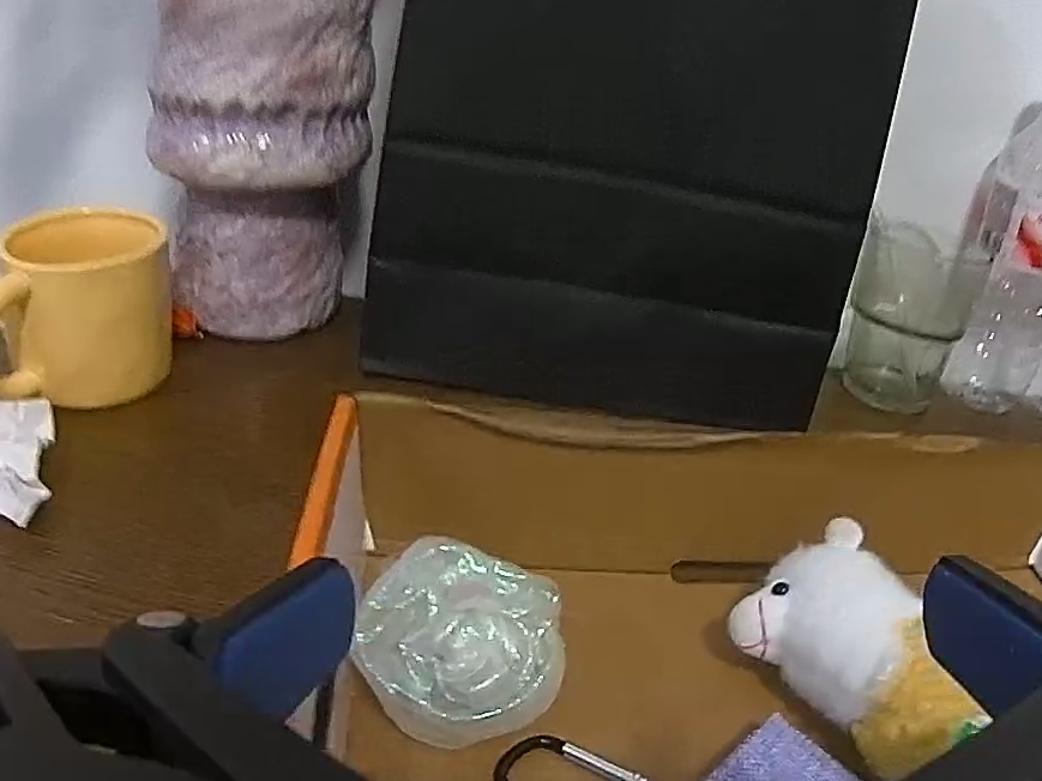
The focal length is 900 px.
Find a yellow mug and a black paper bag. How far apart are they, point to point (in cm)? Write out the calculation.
Yellow mug: at (77, 328), depth ≈ 36.8 cm
Black paper bag: at (646, 119), depth ≈ 43.9 cm
Offset in the image plane ≈ 29.1 cm
Depth offset = 43.9 - 36.8 = 7.1 cm
Total distance = sqrt(offset in the image plane^2 + depth offset^2) = sqrt(29.1^2 + 7.1^2) = 30.0 cm
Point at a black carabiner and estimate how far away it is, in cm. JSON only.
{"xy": [580, 772], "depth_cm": 26.2}
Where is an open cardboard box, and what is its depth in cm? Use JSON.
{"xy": [718, 490], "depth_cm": 35.1}
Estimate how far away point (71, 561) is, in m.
0.293
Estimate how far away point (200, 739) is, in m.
0.068
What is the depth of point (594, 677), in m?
0.304
